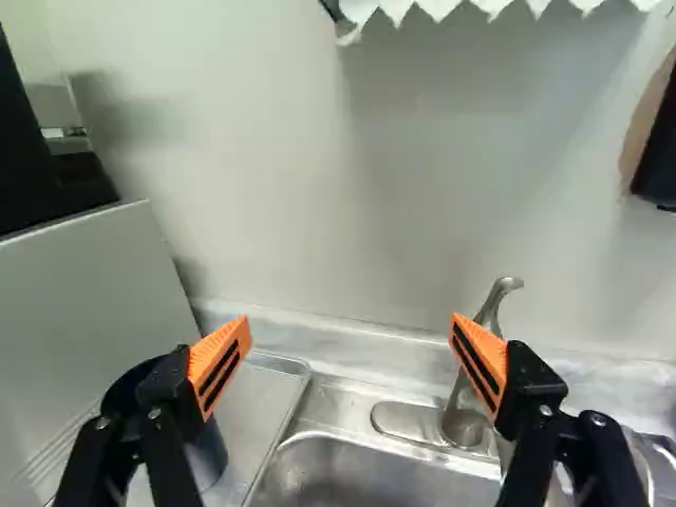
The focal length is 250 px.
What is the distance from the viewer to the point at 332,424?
39.6 cm

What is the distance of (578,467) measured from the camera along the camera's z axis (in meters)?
0.100

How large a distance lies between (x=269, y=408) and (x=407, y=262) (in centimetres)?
32.7

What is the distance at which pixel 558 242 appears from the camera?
1.077ft

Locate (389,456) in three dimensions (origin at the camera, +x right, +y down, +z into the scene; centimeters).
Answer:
(5.9, 27.9, 36.2)

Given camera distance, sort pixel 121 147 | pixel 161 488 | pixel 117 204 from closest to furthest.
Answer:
1. pixel 161 488
2. pixel 117 204
3. pixel 121 147

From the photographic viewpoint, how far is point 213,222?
453 mm

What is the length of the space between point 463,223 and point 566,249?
136mm

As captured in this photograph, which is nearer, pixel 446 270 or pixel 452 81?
pixel 452 81

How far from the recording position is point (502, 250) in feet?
1.151

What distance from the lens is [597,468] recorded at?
8.4 centimetres

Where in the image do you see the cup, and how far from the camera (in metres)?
[208, 457], 0.305 metres

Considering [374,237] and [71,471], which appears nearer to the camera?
[71,471]

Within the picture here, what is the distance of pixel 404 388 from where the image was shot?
0.449 meters

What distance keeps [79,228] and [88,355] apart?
0.162 metres

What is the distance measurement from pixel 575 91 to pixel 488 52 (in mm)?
100

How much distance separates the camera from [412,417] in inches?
15.43

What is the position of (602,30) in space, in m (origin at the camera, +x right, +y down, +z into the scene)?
(0.249, -0.228, 0.231)
